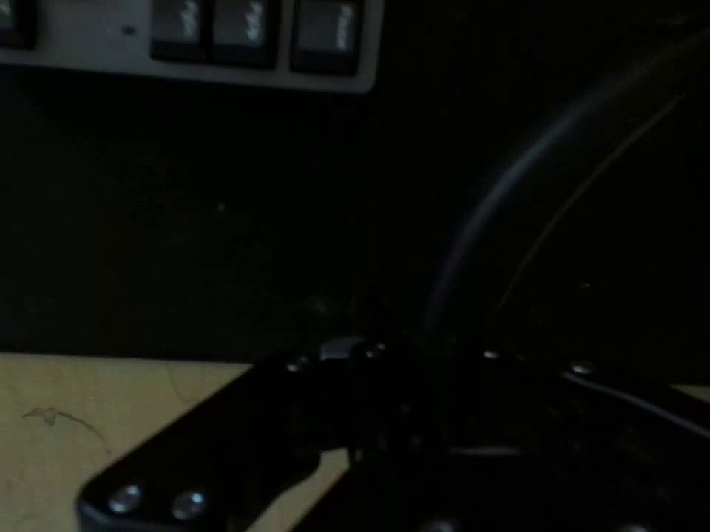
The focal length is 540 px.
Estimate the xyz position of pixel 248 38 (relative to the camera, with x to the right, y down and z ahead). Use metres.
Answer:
(-0.031, -0.065, 0.153)

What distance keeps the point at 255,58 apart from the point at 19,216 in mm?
109

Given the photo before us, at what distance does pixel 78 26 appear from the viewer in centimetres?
16.1

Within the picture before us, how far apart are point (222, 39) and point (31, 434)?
174 millimetres

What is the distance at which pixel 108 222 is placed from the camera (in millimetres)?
194

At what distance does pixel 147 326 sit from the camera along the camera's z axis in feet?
0.665

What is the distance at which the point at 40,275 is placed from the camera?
0.197 meters

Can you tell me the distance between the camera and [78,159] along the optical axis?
188mm

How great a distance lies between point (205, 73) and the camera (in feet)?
0.537

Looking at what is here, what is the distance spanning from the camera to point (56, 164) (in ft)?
0.617

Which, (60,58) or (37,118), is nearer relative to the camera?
(60,58)

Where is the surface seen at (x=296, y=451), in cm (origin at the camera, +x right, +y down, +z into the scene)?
(-1.3, 4.2, 12.2)

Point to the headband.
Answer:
(504, 178)

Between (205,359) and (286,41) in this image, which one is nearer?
(286,41)

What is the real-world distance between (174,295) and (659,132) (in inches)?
7.18

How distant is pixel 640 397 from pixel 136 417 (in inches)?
7.03

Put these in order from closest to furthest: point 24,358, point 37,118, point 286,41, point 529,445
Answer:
point 529,445
point 286,41
point 37,118
point 24,358

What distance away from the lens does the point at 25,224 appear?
0.630 feet
